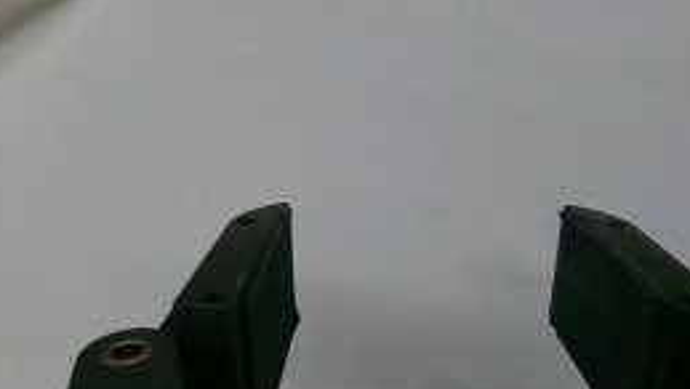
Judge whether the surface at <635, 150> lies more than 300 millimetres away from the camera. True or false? false
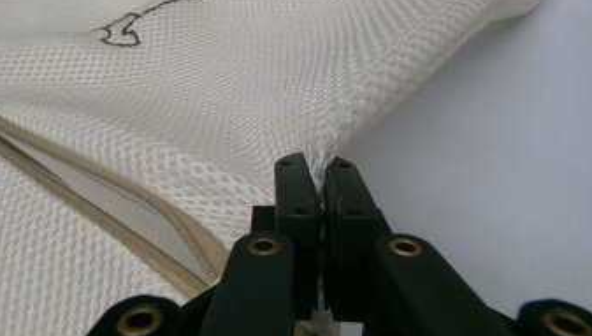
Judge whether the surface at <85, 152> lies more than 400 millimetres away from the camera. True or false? false
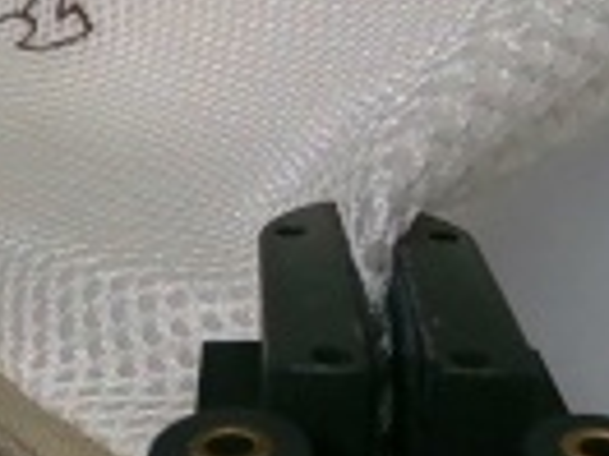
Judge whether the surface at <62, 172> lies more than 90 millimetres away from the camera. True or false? true
